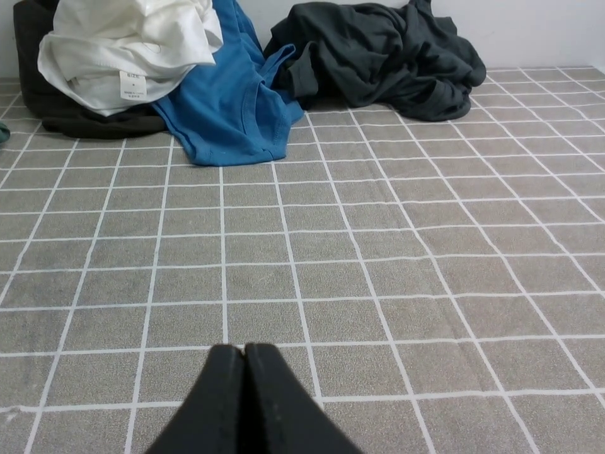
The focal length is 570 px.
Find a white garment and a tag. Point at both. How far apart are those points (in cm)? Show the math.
White garment: pixel (147, 38), depth ≈ 60.0 cm
Tag: pixel (133, 82), depth ≈ 59.0 cm
Difference in the image plane ≈ 5.0 cm
Depth difference = 60.0 − 59.0 = 1.0 cm
Total distance = √(difference in the image plane² + depth difference²) = √(5.0² + 1.0²) = 5.1 cm
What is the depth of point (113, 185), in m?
0.525
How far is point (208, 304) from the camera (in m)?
0.380
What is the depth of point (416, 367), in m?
0.329
